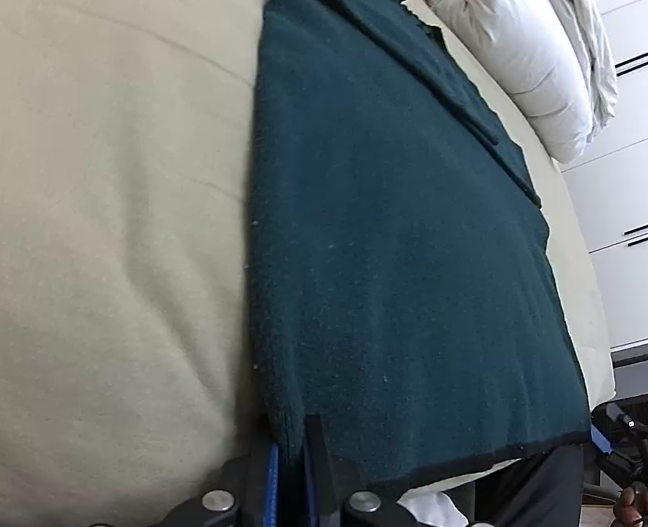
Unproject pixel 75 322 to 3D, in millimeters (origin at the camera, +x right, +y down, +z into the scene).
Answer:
(-53, 11, 70)

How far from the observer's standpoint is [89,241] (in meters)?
0.08

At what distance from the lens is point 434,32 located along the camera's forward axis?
16.75 inches

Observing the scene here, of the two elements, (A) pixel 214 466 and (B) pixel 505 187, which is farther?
(B) pixel 505 187

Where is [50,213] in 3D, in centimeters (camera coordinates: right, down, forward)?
(-6.3, -1.4, 7.5)

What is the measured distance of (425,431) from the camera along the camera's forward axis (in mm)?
135

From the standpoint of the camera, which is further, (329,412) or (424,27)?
(424,27)

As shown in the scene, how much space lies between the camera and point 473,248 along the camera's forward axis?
229mm

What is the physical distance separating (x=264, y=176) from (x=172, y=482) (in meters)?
0.09

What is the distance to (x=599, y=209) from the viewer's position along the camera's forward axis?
1.40 metres

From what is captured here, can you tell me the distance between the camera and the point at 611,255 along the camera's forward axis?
1364mm

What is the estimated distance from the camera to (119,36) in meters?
0.10

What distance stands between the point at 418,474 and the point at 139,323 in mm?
116

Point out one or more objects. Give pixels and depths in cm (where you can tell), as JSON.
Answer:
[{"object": "white duvet", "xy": [521, 23]}, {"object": "dark teal garment", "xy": [386, 238], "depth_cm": 16.1}]

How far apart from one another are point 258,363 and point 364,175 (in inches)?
3.87

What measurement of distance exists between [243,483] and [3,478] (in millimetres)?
53

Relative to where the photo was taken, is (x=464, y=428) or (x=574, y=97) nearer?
(x=464, y=428)

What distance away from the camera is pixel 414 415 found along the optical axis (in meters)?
0.13
